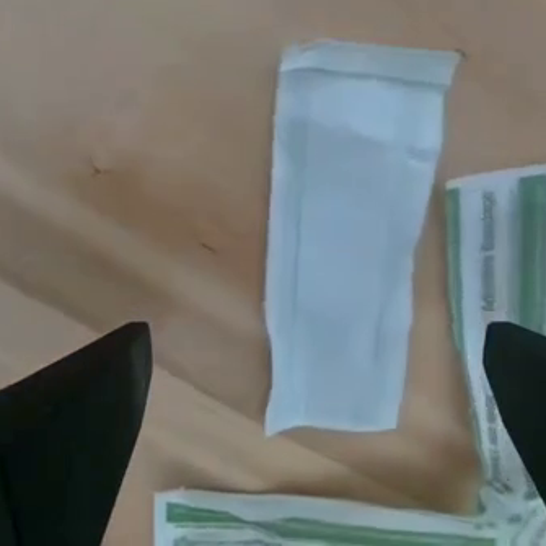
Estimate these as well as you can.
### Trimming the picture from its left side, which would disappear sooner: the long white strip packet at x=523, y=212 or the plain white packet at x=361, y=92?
the plain white packet

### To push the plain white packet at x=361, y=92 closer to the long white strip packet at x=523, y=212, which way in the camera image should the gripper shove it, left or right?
right

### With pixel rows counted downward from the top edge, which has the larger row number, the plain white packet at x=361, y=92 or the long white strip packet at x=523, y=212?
the long white strip packet

